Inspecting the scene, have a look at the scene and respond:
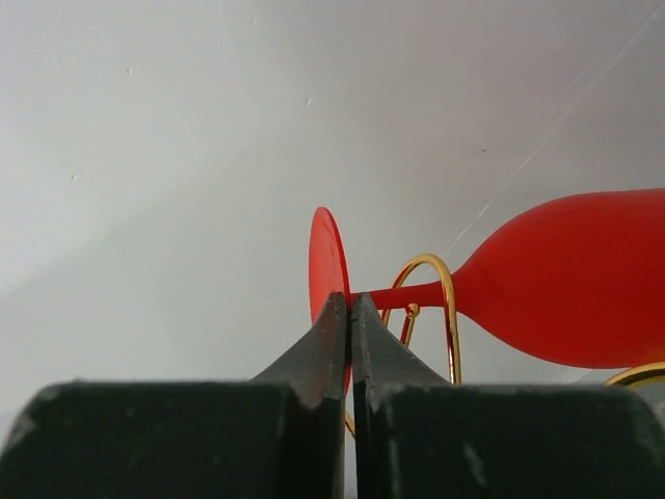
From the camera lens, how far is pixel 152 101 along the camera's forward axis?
0.308 metres

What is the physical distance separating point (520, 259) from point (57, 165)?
0.339 meters

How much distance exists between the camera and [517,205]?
343mm

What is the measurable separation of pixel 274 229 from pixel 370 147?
110 millimetres

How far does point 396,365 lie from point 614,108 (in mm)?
288

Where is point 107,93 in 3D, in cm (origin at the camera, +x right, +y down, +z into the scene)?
(-14.9, -10.4, 30.6)

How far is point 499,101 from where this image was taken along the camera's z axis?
289 mm

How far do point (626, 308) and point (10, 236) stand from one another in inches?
17.98

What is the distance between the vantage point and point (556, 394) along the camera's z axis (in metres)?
0.033

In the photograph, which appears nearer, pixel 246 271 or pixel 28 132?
pixel 28 132

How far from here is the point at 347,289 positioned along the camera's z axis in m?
0.147

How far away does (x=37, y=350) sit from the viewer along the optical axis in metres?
0.518

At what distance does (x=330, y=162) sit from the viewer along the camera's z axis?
33.0 centimetres

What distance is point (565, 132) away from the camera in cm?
30.0

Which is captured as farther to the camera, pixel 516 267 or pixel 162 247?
pixel 162 247

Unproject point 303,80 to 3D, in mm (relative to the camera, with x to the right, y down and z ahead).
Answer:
(-18, -109, 290)

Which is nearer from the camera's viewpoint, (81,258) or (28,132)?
(28,132)

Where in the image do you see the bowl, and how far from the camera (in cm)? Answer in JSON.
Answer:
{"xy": [614, 274], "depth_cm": 15.9}
